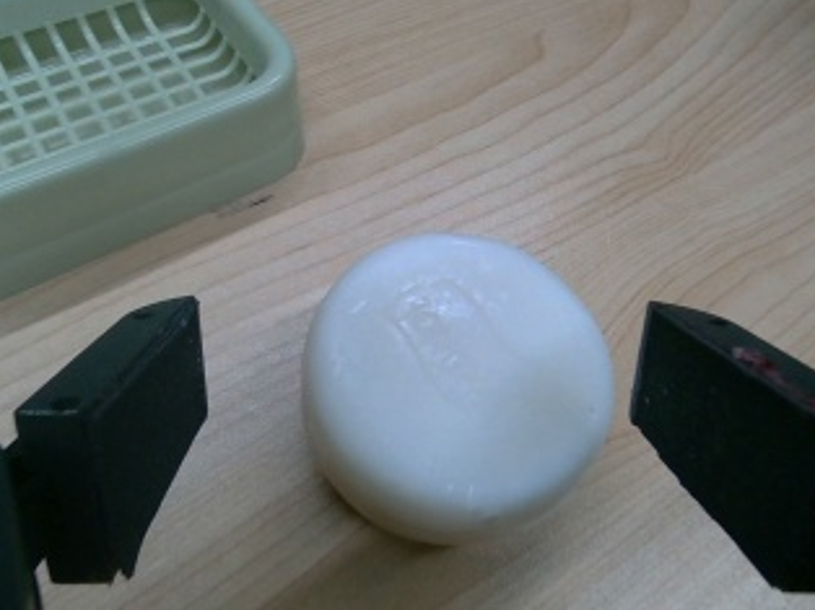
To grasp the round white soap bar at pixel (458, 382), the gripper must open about 0.060 metres.
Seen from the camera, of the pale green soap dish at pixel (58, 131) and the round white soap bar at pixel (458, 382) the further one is the pale green soap dish.
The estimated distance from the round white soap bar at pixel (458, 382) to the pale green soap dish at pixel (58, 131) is 0.135 metres.
